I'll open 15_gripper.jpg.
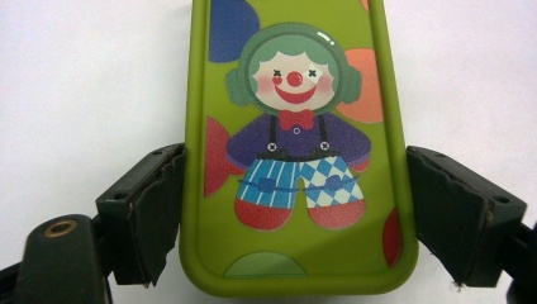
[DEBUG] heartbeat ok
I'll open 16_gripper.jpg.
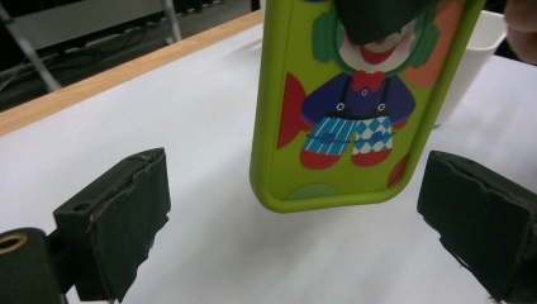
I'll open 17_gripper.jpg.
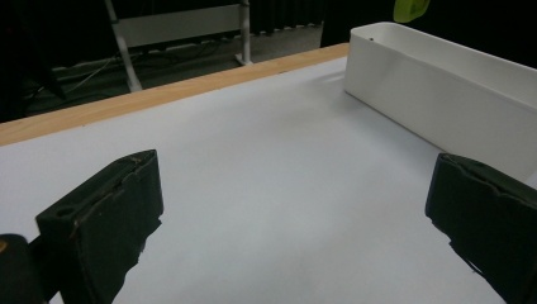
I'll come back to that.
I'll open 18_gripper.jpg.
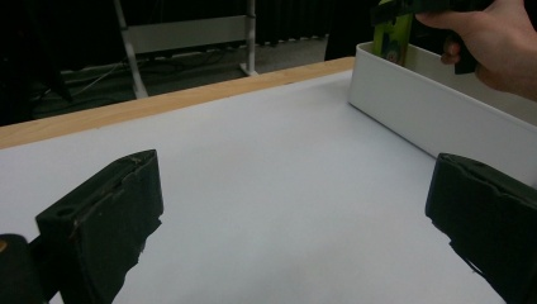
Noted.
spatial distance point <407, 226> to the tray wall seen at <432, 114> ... 15 centimetres.
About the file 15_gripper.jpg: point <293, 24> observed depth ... 10 centimetres.
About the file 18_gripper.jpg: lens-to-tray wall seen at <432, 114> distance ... 34 centimetres.
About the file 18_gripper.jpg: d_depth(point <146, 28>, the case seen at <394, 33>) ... 112 centimetres.
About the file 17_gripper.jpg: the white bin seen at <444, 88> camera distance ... 31 centimetres.
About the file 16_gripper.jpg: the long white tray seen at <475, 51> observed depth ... 23 centimetres.
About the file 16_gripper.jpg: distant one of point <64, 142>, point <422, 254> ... Point <64, 142>.
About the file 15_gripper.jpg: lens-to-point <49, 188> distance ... 14 centimetres.
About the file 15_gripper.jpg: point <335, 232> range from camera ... 8 centimetres.
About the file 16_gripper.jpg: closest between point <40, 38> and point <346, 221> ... Point <346, 221>.
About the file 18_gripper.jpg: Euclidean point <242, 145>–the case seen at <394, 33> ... 28 centimetres.
